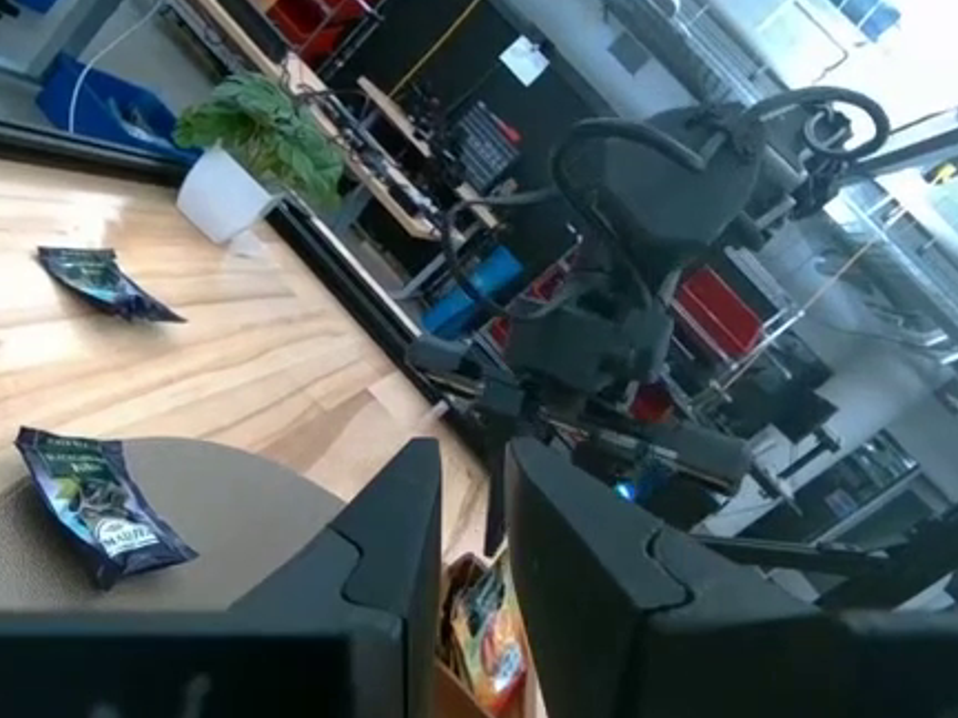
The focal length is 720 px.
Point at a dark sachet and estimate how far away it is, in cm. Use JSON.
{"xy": [85, 269], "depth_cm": 43.0}
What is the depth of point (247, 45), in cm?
208.2
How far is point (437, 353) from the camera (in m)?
0.39
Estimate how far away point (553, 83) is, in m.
4.53
